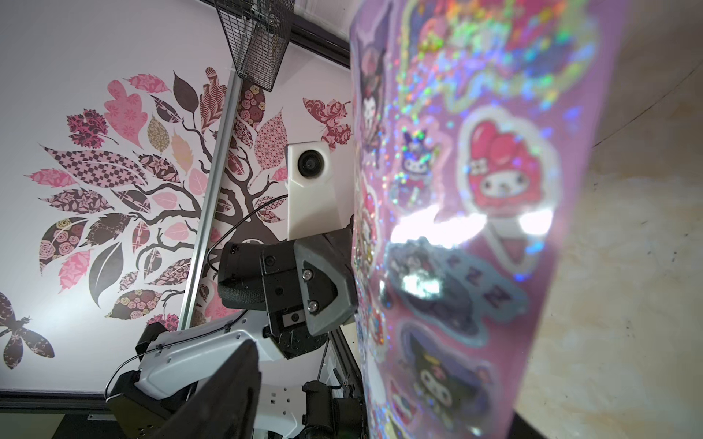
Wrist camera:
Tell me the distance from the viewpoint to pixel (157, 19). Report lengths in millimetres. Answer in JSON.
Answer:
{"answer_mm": 593}
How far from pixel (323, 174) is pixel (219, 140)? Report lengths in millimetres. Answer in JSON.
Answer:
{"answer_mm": 555}
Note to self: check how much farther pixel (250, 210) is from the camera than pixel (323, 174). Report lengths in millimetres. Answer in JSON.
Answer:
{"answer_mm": 511}
